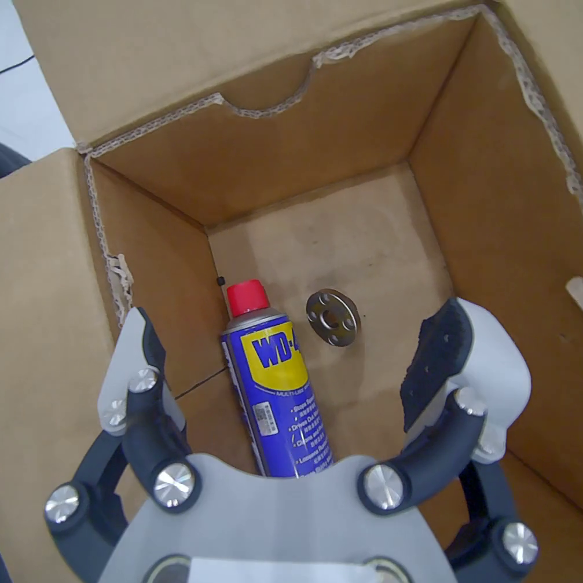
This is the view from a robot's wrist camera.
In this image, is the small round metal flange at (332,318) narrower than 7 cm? yes
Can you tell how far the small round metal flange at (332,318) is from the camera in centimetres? 24.9 cm
